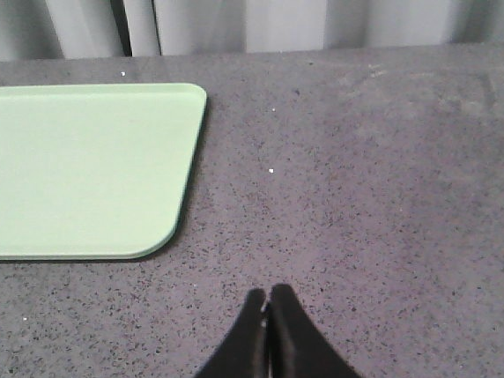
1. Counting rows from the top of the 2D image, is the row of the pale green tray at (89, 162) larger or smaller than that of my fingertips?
smaller
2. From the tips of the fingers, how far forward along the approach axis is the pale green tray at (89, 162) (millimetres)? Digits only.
322
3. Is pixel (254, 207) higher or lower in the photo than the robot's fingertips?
higher
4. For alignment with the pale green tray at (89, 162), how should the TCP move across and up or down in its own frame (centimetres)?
left 18.2 and down 4.6
